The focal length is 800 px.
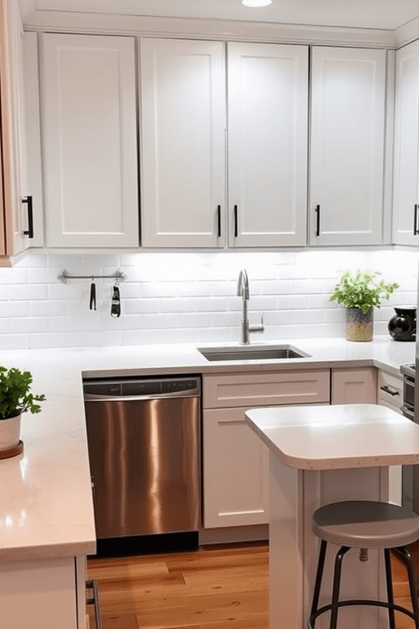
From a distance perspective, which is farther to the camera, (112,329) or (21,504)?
(112,329)

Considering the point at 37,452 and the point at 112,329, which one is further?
the point at 112,329

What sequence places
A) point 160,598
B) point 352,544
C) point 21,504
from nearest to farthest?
point 21,504, point 352,544, point 160,598

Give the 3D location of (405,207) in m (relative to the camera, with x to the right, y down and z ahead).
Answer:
(1.00, -0.55, 4.07)

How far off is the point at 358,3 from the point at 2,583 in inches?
118

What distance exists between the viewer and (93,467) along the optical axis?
3697mm

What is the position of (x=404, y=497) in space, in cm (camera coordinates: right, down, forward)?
(85, 80, 348)

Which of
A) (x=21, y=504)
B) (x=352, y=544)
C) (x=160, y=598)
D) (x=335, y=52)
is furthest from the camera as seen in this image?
(x=335, y=52)

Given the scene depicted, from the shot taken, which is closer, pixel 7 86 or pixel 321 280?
pixel 7 86

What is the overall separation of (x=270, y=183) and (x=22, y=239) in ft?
4.51

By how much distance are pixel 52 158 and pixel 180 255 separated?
2.82ft

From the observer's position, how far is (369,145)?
4162 millimetres

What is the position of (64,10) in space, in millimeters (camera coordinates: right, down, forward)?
(-675, -1415, 3763)

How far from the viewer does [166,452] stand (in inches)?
148

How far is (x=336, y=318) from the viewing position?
4539 mm

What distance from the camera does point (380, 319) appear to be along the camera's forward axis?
4588 mm

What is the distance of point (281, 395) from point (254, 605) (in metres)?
0.99

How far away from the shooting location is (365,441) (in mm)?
2300

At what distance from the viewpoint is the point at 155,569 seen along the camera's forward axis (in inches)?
146

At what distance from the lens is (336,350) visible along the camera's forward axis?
13.5ft

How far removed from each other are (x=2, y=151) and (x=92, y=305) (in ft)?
5.86

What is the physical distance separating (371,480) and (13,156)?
1.56 meters

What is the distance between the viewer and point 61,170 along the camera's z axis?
12.7 feet
